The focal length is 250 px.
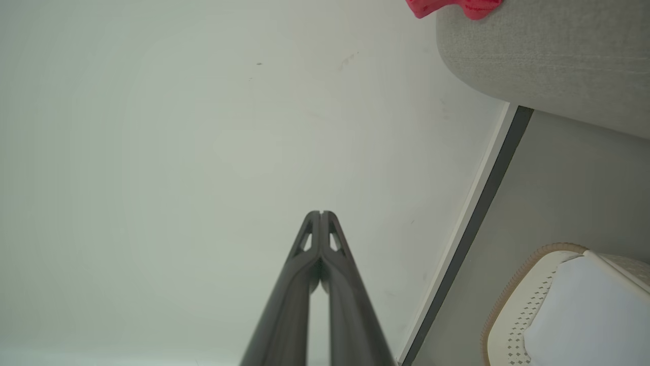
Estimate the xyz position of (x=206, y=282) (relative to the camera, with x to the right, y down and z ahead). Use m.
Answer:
(-0.345, 0.240, 0.740)

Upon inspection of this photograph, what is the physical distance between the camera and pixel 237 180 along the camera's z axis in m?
0.586

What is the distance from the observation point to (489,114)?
535 millimetres

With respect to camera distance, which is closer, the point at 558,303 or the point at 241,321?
the point at 558,303

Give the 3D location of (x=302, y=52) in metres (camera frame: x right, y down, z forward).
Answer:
(-0.035, -0.287, 0.464)

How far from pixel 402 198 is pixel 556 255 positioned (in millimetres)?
325

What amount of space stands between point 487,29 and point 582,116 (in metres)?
0.120

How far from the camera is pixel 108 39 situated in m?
0.435

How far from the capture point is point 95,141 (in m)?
0.523

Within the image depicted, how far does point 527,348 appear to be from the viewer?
0.445 m

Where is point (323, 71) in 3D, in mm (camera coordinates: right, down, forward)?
(5, -258, 482)

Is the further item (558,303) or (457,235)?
(457,235)

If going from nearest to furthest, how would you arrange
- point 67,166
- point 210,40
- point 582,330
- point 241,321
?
point 582,330 → point 210,40 → point 67,166 → point 241,321

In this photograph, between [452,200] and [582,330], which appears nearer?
[582,330]

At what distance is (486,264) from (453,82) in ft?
1.558

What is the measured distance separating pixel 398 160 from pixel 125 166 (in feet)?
2.069

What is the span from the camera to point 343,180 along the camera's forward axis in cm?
59.7

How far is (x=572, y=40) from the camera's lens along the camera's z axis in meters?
0.156

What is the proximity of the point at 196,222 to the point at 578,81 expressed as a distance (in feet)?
2.329

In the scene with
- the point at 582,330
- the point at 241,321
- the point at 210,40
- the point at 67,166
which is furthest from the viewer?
the point at 241,321

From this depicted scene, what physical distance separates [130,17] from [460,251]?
0.941m

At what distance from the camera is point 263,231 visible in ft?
2.159

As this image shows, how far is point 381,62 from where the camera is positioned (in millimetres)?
478
